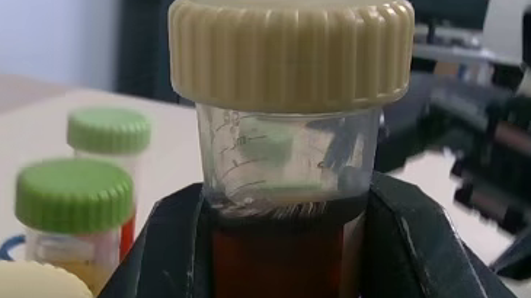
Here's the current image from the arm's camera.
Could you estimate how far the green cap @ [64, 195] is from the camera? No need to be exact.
171mm
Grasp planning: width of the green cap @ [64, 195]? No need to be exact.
35mm
